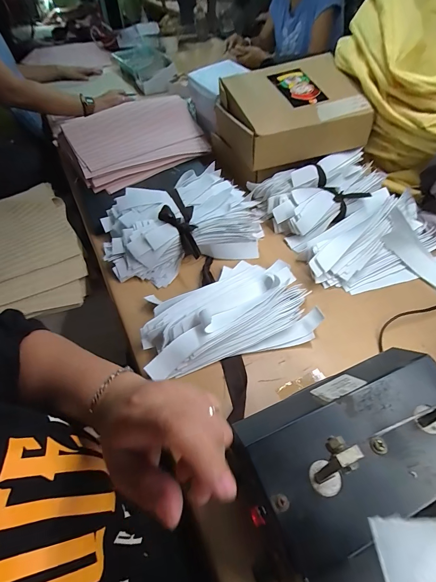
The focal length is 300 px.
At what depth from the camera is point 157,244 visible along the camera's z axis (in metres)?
0.51

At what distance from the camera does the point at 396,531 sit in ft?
0.45

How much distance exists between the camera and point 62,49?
1403mm

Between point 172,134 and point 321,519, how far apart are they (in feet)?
2.60

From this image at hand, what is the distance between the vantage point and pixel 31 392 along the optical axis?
0.25 m

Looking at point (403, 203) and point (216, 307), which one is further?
point (403, 203)

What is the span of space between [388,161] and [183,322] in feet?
1.84

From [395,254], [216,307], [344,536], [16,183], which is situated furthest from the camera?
[16,183]

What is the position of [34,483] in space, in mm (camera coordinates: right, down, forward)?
(-116, 121, 188)

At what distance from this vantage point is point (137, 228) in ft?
1.75

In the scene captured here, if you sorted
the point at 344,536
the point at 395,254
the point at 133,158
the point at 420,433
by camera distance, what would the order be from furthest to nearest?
1. the point at 133,158
2. the point at 395,254
3. the point at 420,433
4. the point at 344,536

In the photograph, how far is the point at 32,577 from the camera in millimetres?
172

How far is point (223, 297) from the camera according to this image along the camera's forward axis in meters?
0.47

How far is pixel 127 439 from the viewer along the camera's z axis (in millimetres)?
165

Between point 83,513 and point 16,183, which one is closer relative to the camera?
point 83,513

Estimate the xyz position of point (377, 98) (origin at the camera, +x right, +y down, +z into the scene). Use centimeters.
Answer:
(30.3, -36.4, 56.3)

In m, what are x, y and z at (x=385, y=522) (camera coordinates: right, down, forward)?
(0.080, 0.110, 0.141)

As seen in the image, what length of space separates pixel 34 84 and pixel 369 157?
908 mm

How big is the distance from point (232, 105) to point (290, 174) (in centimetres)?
17.7

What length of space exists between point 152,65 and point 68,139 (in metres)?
0.65

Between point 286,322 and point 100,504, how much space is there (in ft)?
1.05

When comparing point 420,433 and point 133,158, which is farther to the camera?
point 133,158

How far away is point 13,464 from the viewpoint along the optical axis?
184 mm
